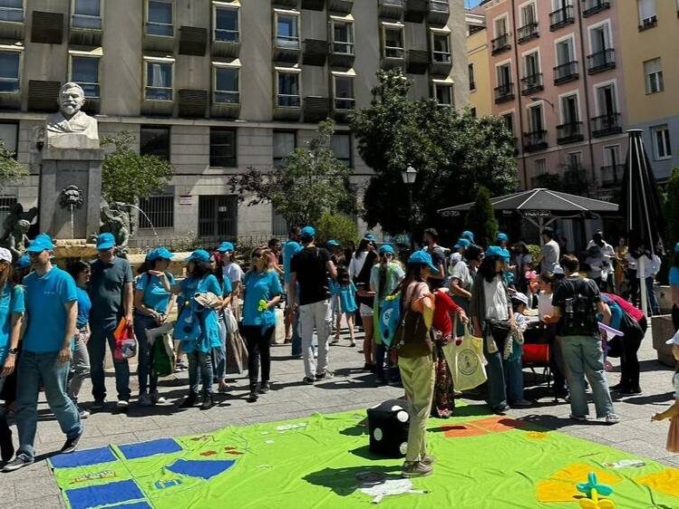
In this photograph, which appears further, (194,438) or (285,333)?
(285,333)

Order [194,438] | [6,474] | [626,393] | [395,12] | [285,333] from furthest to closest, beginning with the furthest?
[395,12] > [285,333] > [626,393] > [194,438] > [6,474]

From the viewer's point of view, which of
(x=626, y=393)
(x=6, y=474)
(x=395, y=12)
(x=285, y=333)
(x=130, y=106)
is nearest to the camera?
(x=6, y=474)

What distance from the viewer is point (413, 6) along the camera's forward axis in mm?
35973

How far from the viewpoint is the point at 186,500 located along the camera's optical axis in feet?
13.4

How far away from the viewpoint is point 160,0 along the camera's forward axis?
30.1 metres

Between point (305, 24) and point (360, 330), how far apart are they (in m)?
25.3

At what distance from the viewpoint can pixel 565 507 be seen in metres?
3.79

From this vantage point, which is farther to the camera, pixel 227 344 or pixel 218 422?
pixel 227 344

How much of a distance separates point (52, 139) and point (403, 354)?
12.8m

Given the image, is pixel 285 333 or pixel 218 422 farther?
pixel 285 333

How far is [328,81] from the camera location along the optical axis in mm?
33374

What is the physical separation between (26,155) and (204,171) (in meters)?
8.64

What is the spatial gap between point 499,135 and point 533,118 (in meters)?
12.5

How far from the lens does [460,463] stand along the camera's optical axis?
15.5ft

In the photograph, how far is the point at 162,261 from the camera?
23.2 ft

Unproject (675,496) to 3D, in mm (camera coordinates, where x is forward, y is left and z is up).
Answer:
(3899, -2355, -1698)

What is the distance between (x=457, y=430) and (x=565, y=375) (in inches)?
70.8

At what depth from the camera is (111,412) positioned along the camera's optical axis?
21.7 ft

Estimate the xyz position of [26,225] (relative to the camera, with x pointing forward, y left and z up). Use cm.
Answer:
(1380, 776, 73)

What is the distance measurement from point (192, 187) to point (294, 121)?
7.04m

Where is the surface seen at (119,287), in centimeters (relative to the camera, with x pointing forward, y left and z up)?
(680, 269, -40)

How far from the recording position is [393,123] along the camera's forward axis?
87.6 feet
